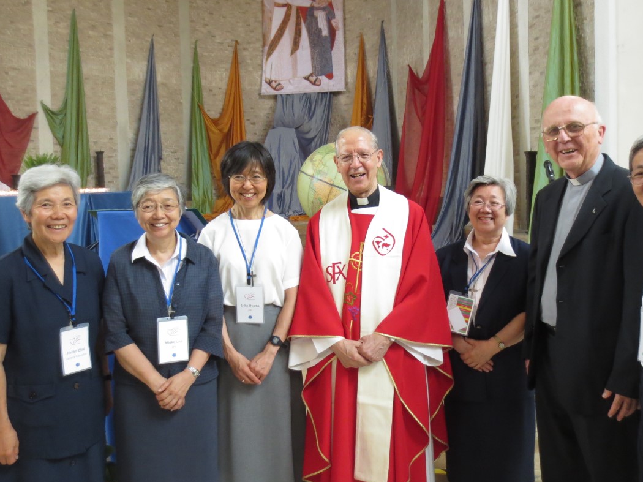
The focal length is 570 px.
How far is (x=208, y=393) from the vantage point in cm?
220

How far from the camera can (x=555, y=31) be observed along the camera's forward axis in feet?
18.6

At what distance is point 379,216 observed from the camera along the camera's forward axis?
2.41 metres

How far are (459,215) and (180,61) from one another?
24.7 feet

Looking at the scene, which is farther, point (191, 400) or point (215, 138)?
point (215, 138)

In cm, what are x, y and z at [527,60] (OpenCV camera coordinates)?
(254, -223, 683)

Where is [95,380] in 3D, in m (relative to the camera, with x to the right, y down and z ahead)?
(-0.79, 0.49, 2.05)

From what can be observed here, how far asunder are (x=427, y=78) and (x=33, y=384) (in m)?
8.95

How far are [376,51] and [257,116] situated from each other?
10.0 feet

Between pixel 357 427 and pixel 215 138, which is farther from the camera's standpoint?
pixel 215 138

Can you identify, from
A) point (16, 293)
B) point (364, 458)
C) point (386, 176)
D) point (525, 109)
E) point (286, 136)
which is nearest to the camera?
point (16, 293)

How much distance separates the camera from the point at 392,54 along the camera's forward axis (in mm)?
11614

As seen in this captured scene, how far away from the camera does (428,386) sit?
2396mm

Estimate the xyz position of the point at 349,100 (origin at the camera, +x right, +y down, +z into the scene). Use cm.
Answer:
(64, -313, 1244)

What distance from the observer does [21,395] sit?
75.6 inches

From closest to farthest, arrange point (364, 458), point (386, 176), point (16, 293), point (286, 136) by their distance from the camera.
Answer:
1. point (16, 293)
2. point (364, 458)
3. point (386, 176)
4. point (286, 136)

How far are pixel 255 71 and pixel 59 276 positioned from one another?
38.0ft

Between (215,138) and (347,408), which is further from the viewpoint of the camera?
(215,138)

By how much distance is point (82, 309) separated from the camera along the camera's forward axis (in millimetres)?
2013

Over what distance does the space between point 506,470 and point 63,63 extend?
35.6 feet

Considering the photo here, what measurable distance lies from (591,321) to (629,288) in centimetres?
17

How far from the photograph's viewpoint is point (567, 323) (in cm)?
190

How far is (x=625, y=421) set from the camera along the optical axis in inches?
73.0
